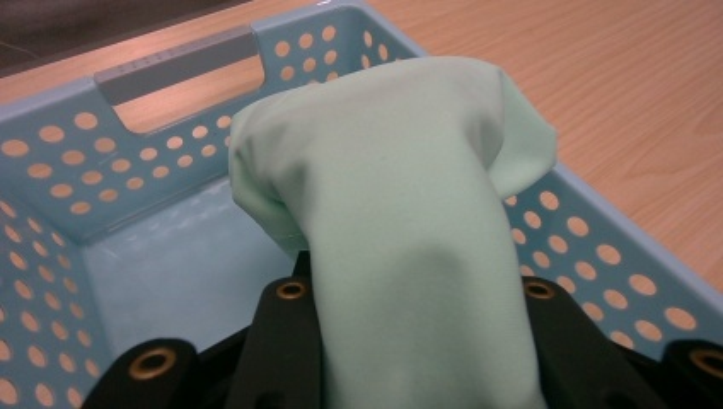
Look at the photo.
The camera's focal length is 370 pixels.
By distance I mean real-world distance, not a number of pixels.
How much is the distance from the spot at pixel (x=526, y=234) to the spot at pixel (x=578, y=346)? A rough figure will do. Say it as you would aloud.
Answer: five inches
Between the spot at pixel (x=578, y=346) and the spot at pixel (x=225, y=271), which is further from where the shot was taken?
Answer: the spot at pixel (x=225, y=271)
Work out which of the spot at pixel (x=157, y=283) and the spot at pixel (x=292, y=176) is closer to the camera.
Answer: the spot at pixel (x=292, y=176)
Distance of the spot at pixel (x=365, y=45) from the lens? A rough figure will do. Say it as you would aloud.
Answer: nine inches
